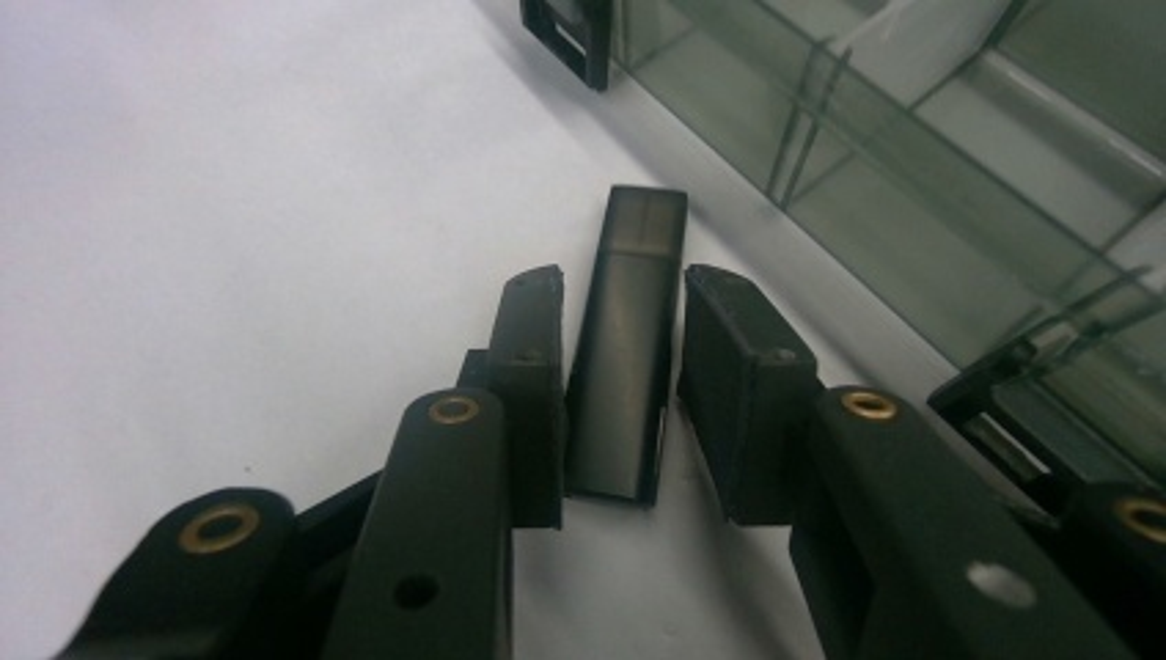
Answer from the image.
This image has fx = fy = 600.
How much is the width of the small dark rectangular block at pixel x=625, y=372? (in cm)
Approx. 1.5 cm.
